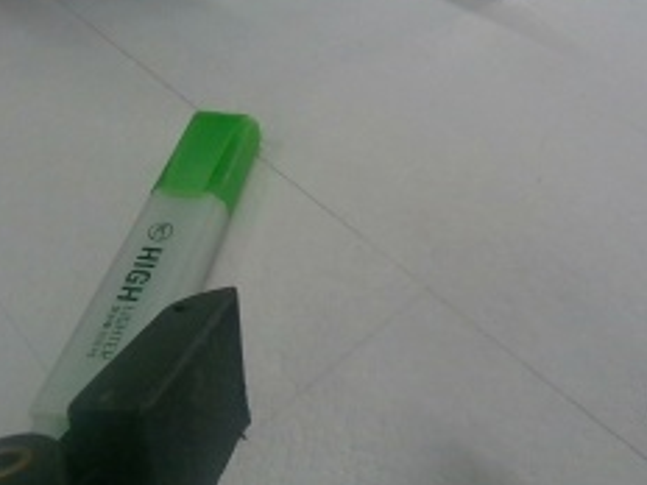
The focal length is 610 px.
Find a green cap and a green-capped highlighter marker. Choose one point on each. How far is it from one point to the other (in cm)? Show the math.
Green cap: at (213, 157), depth ≈ 19.0 cm
Green-capped highlighter marker: at (160, 268), depth ≈ 16.3 cm
Gap across the image ≈ 3.7 cm
Depth gap = 19.0 - 16.3 = 2.7 cm
Total distance = √(gap across the image² + depth gap²) = √(3.7² + 2.7²) = 4.6 cm
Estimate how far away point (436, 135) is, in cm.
22.0
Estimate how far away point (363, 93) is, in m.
0.235
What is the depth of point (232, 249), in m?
0.187
